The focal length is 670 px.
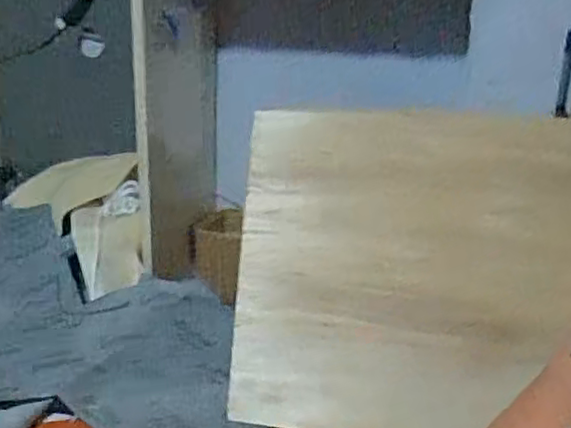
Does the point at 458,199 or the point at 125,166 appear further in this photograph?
the point at 125,166

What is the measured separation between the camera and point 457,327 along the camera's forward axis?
88.5 centimetres

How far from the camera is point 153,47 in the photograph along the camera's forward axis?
3.620 ft

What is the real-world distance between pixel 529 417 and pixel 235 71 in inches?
40.56

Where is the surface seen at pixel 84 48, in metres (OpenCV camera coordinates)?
(-0.331, -0.272, 1.099)

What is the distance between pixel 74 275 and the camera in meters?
1.061

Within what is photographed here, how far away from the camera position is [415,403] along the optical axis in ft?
2.862

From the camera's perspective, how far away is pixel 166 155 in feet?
4.666

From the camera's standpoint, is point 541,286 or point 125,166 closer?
point 541,286

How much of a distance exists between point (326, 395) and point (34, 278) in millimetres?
502

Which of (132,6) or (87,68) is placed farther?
(87,68)

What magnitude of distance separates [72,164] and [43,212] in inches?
5.11

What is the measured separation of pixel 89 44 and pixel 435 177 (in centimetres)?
58.2

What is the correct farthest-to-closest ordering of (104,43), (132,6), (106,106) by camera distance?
(106,106)
(104,43)
(132,6)

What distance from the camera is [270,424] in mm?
870

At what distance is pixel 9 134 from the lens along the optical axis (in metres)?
1.237

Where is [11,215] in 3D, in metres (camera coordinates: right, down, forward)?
(-0.515, 0.001, 1.217)

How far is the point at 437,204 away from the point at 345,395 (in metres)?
0.278

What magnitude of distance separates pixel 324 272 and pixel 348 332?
3.29 inches

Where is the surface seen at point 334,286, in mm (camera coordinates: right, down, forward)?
(62, 95, 884)

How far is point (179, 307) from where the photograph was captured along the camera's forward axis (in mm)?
1026

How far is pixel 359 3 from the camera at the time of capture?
126.8cm

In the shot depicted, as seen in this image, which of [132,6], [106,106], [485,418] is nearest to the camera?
[485,418]
